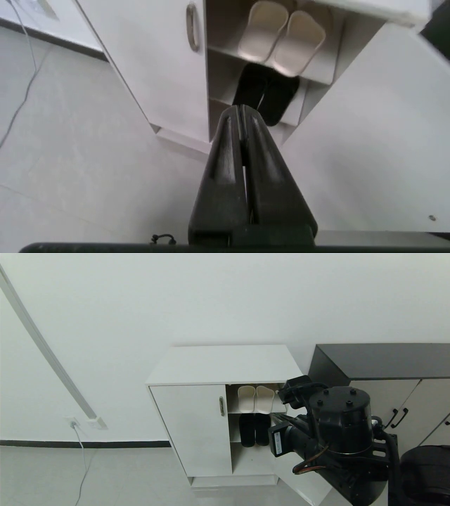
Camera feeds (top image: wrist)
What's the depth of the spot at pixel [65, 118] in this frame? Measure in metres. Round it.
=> about 1.07 m
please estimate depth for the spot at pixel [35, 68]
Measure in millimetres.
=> about 1155 mm
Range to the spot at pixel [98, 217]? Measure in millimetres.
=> about 902 mm
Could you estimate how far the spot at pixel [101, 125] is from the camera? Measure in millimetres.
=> about 1054 mm
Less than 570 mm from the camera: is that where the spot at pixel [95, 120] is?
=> no
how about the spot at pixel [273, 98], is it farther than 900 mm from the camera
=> no
